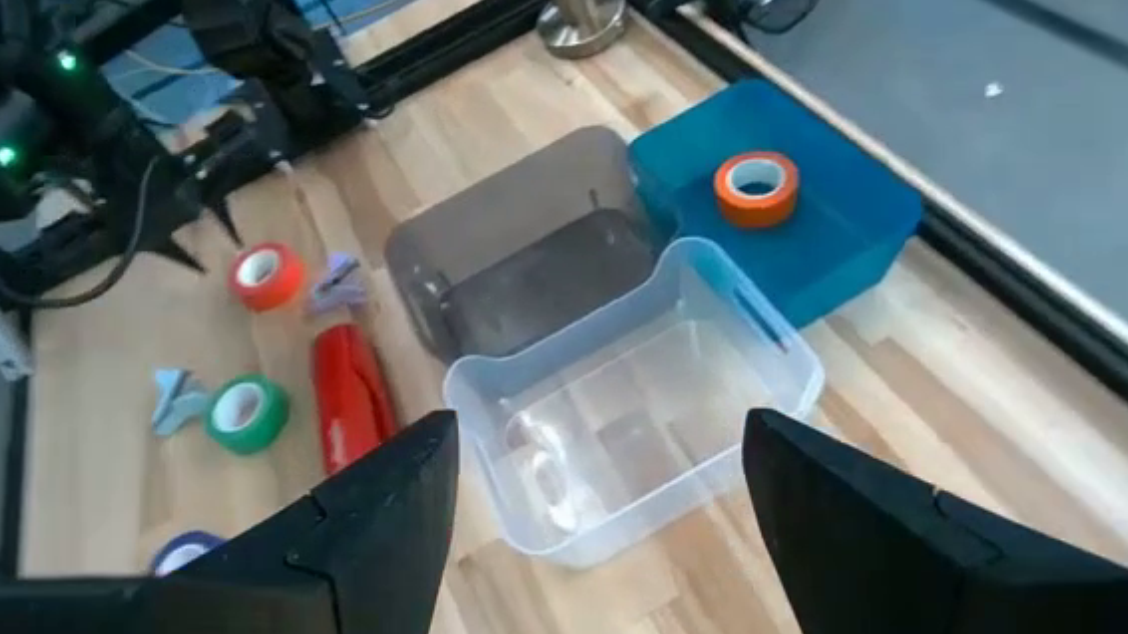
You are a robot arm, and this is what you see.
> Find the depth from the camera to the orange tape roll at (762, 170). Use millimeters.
It's 511 mm away.
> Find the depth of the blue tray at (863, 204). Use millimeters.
It's 454 mm away.
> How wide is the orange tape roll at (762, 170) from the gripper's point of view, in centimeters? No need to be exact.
My estimate is 6 cm.
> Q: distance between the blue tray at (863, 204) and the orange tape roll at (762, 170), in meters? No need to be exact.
Roughly 0.09 m in a straight line.
